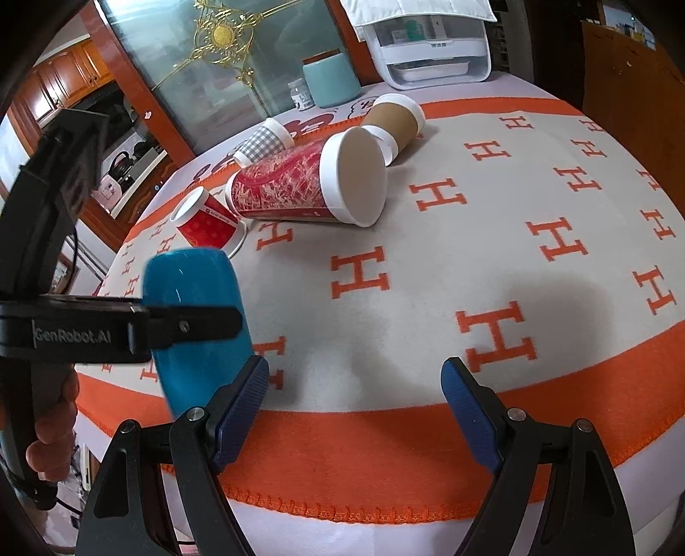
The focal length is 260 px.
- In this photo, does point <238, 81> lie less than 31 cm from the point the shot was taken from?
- no
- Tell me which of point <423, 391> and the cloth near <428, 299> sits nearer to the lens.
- point <423, 391>
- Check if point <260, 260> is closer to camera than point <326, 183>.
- no
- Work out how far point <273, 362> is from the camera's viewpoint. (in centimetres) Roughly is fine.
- roughly 19 cm
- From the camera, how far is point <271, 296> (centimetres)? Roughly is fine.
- roughly 23 cm
